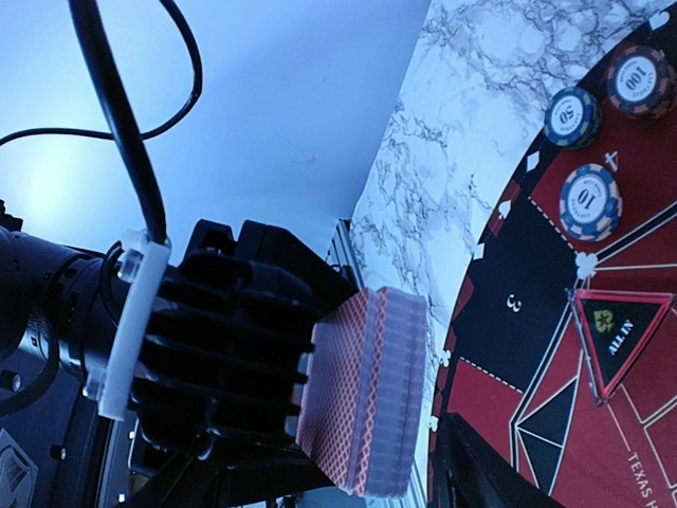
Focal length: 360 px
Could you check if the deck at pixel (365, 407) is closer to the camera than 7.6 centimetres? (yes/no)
No.
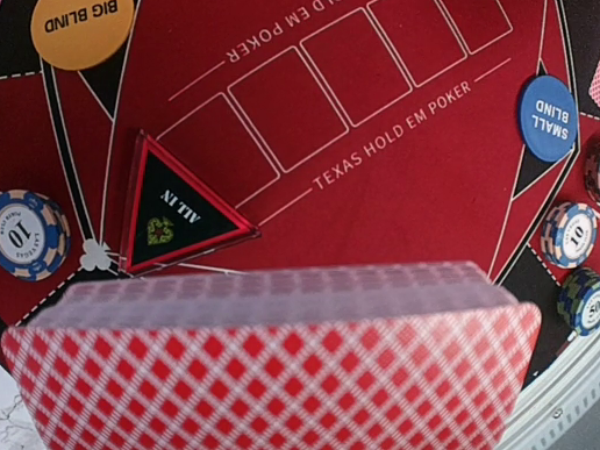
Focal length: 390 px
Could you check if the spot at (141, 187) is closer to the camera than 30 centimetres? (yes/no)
Yes.
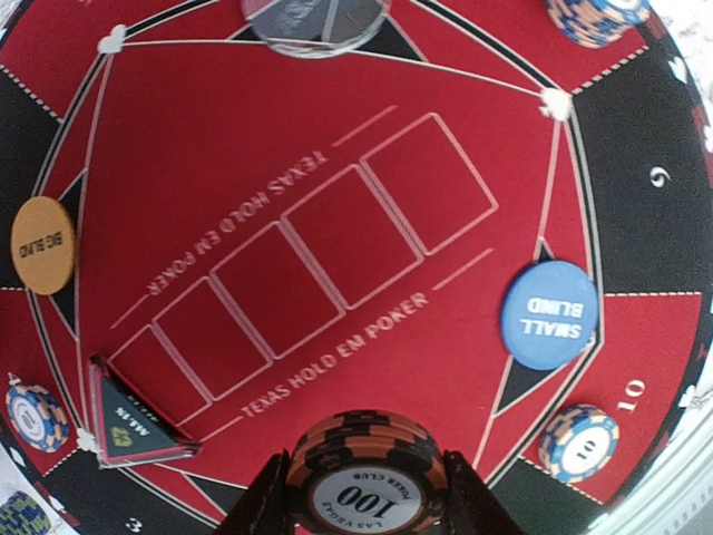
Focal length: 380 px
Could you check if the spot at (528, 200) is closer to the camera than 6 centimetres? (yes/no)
No.
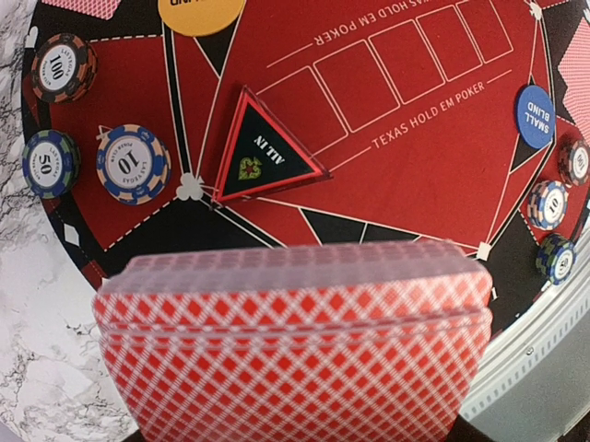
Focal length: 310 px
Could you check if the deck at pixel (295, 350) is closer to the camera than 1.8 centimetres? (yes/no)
No.
